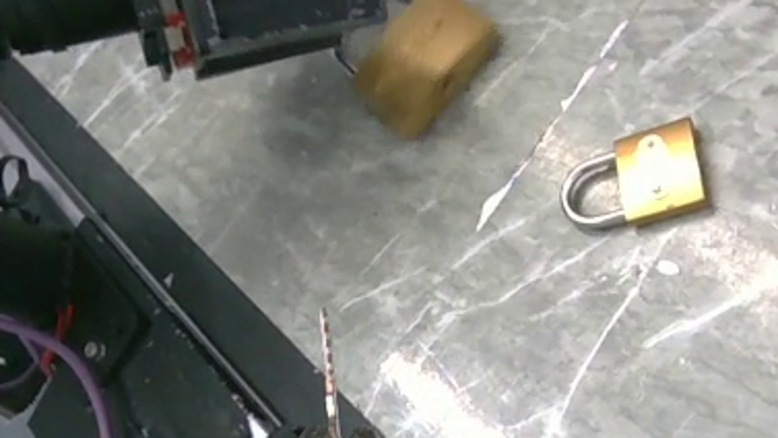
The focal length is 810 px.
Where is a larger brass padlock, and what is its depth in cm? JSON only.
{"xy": [422, 58], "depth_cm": 38.9}
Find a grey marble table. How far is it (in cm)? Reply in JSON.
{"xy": [770, 368], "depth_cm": 29.2}
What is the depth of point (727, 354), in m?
0.302
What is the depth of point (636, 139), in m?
0.328
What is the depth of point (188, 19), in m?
0.307
